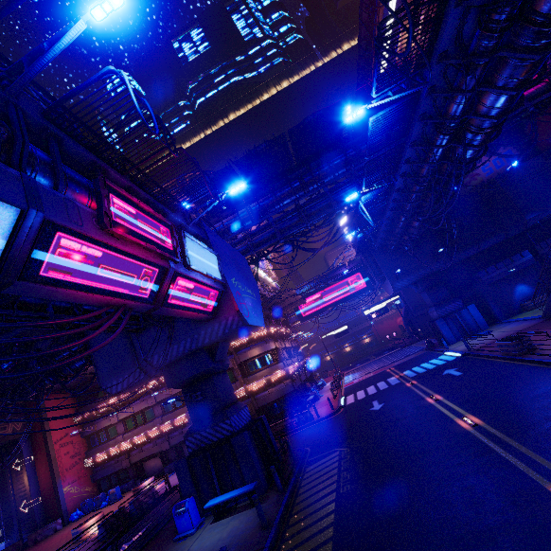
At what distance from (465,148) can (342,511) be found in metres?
16.6

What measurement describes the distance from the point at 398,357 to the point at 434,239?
16.9 metres

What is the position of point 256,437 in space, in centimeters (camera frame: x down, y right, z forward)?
(846, -102, 1547)

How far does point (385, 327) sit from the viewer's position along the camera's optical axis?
2852 inches

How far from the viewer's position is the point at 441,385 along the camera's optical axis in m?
18.7

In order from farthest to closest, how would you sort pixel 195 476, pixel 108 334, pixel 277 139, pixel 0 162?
1. pixel 277 139
2. pixel 108 334
3. pixel 195 476
4. pixel 0 162

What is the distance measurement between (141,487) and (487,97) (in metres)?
35.0

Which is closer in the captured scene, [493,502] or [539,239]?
[493,502]

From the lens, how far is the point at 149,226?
9730 mm

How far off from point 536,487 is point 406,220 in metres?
20.8

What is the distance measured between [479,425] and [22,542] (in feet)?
131

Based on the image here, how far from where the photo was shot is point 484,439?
33.4 feet

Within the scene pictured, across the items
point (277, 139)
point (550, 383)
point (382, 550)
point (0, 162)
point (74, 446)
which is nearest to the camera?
point (0, 162)

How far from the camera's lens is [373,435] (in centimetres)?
1525

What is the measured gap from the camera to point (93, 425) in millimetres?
32312

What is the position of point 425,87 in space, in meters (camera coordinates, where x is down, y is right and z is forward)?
(-7.44, 5.94, 12.41)

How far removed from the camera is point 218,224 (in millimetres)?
26485

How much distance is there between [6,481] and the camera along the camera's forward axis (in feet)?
96.5

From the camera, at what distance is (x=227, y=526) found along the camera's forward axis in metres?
11.7

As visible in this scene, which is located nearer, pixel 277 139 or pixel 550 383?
pixel 550 383

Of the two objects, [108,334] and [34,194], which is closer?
[34,194]

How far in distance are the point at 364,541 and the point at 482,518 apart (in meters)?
2.94

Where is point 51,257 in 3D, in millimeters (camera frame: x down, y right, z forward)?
(-406, -5001, 6661)
